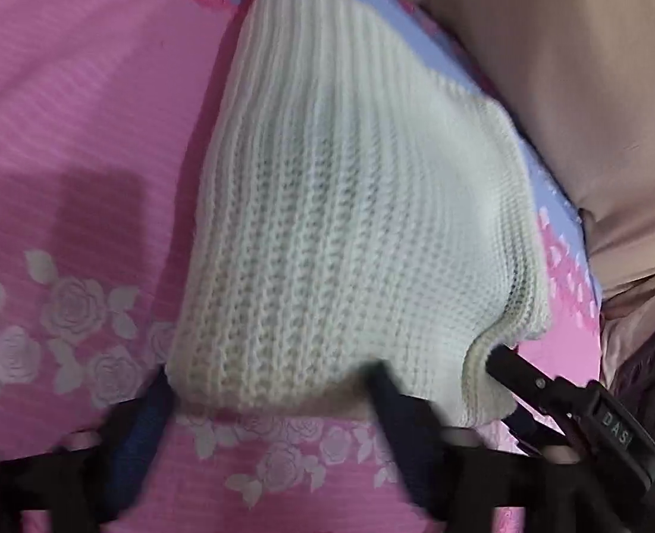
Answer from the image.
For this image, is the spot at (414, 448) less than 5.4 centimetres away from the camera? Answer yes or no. No
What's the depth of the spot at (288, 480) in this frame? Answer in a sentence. It's about 12.8 centimetres away.
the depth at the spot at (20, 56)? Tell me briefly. About 9.3 centimetres.
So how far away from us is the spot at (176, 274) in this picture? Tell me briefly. Somewhere near 12.2 centimetres.
